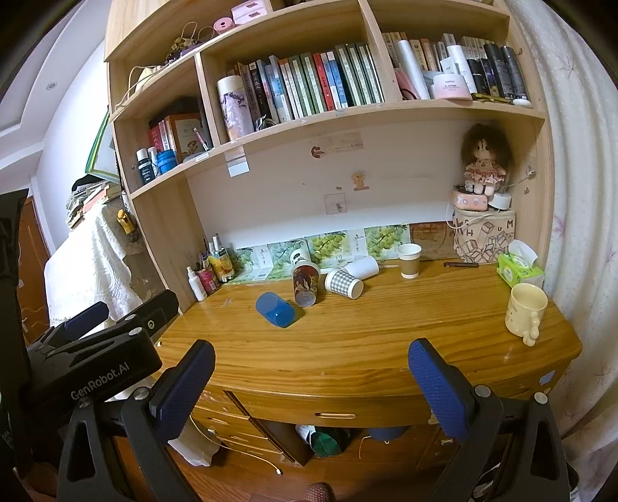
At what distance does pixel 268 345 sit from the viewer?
0.538 m

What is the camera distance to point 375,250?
811 millimetres

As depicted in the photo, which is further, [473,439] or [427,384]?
[427,384]

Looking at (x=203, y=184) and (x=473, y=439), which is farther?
(x=203, y=184)

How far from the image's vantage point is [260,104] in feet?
1.630

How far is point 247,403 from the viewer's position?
49.8cm

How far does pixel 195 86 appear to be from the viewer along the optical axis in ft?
1.607

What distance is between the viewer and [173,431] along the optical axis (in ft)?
0.206

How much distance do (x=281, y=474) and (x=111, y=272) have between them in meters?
1.050

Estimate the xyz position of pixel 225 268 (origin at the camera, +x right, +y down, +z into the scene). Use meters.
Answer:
(-0.339, -0.018, 0.885)

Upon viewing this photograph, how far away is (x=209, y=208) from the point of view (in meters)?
0.861

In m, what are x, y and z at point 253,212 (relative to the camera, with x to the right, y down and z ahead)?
(-0.215, -0.220, 0.834)

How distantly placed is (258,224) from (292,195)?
0.567 feet

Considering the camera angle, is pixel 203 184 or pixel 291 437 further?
pixel 203 184

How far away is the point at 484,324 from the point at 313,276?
0.462 m

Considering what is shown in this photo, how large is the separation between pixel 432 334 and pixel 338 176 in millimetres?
540

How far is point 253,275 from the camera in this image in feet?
2.981

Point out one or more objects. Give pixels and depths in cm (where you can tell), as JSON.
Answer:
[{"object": "grey checked cup", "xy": [343, 283], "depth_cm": 61.2}, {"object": "white cup", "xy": [363, 267], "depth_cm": 67.3}, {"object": "blue cup", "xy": [275, 310], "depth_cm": 57.0}, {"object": "brown paper cup", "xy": [408, 260], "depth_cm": 61.1}, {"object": "red patterned cup", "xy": [305, 284], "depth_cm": 63.2}, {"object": "cream mug", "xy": [526, 310]}]
